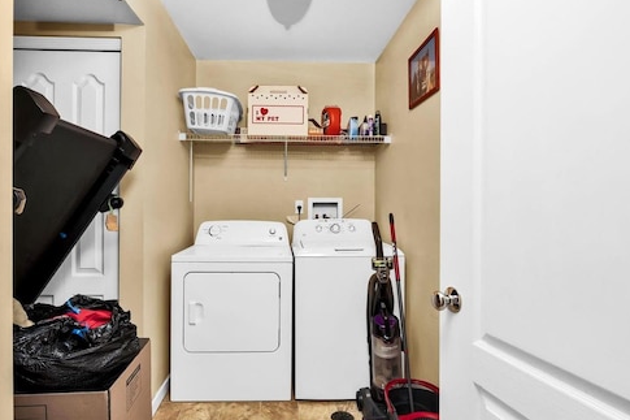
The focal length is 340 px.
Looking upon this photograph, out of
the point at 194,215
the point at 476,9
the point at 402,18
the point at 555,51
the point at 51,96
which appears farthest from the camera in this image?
the point at 194,215

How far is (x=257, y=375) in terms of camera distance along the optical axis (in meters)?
2.08

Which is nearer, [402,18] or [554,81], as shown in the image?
[554,81]

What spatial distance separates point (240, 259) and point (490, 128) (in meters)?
1.61

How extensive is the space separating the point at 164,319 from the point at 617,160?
2309 mm

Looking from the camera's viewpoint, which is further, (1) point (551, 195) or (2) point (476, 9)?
(2) point (476, 9)

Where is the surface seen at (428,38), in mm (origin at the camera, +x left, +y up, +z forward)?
(-627, 967, 1986)

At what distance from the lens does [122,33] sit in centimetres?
183

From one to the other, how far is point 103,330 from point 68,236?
23.5 inches

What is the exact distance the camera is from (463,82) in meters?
0.93

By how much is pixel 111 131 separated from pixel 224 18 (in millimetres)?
1126

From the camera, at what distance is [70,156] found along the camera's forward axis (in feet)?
4.31

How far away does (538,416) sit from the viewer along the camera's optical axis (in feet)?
2.32

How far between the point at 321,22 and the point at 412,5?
1.96ft

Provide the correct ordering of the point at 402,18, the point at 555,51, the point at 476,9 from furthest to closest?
1. the point at 402,18
2. the point at 476,9
3. the point at 555,51

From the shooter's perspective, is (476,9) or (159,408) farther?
(159,408)

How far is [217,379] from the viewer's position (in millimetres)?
2054

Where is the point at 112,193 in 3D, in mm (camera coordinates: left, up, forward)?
(1069, 87, 1697)

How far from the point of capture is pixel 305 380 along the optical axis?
2.10m

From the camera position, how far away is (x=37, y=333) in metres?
1.08

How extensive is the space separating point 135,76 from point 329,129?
57.8 inches

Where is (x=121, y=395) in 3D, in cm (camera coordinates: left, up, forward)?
(69, -66, 113)

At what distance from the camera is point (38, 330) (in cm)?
109
